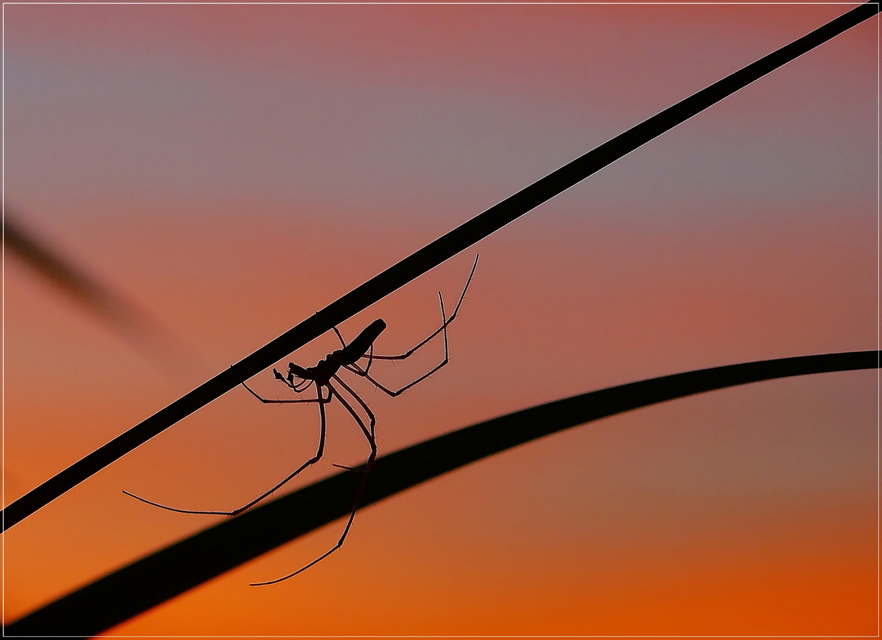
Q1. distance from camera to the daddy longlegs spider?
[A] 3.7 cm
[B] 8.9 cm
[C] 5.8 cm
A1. B

